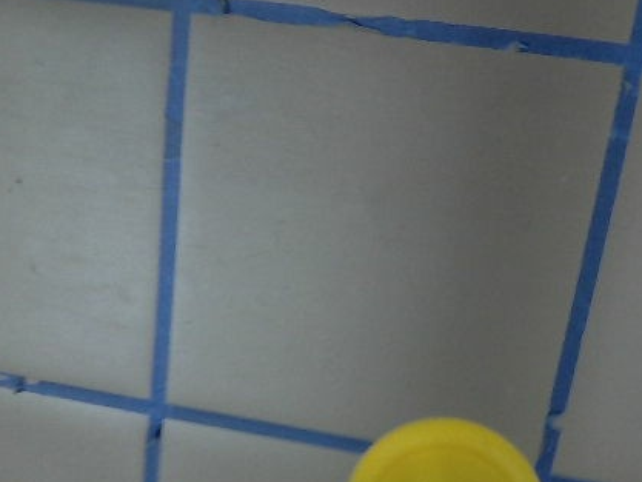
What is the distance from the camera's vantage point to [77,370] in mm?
462

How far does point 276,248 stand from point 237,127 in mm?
71

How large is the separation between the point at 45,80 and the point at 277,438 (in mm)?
249

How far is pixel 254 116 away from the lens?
400 mm

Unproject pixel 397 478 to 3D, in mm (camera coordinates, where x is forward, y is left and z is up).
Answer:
(138, -15, -47)

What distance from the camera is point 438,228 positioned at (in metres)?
0.39

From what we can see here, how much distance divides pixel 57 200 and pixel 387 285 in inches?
7.92

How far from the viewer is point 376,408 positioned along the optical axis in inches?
16.65

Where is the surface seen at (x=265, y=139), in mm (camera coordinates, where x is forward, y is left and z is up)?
(402, 30, 56)

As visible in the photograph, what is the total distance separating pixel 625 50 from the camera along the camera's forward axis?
0.35 meters

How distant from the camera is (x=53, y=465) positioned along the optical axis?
48.3 centimetres

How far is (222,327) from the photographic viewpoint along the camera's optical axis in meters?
0.43

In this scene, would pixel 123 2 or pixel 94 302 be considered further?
pixel 94 302

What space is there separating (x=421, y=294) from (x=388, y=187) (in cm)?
6.4

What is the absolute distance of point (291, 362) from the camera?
428 millimetres

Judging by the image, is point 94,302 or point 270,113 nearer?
point 270,113

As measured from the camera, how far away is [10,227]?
0.45m

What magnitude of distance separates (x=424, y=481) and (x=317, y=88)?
28.4 cm

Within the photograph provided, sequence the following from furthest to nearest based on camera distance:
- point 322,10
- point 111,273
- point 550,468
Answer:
point 111,273
point 550,468
point 322,10

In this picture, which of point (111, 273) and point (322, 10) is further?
point (111, 273)

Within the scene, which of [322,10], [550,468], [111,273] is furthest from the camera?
[111,273]

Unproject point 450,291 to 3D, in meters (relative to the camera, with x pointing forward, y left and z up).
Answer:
(0.397, -0.073, -0.029)

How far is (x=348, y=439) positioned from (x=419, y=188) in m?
0.16
